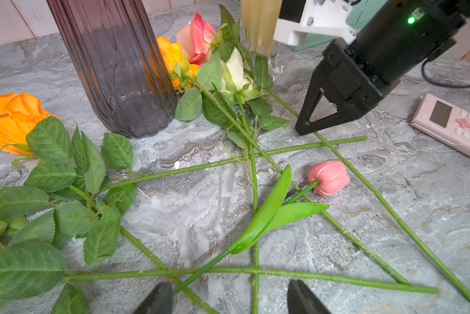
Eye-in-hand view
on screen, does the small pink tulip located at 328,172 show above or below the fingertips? above
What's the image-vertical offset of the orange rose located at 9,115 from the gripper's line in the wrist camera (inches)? 2.0 up
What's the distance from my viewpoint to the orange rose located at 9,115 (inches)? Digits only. 7.7
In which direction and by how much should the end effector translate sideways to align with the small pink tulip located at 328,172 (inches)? 4.2 to the right
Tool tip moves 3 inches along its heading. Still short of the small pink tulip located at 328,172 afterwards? yes
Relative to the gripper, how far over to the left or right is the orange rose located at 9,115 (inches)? 8.7 to the left
